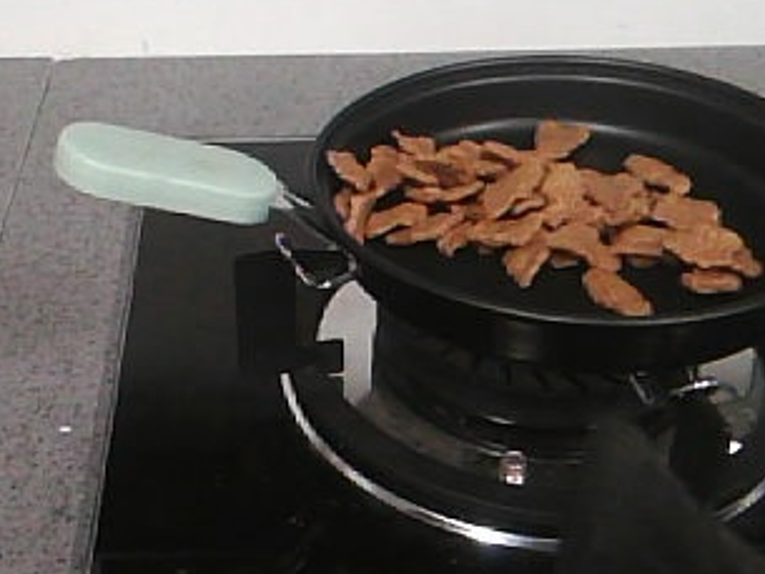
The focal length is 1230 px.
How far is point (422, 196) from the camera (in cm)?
40.6
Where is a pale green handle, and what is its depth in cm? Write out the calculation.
Position in the image: (124, 164)
Edge pixels: (56, 151), (282, 196)
Size in pixels = sqrt((282 - 56)^2 + (196 - 151)^2) = 230 px
Actual size ≈ 6.6 cm
Distance from the camera = focal length * actual size / size in pixels = 1230 * 6.6 / 230 = 35.3 cm
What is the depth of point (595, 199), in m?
0.392
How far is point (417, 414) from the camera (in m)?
0.407
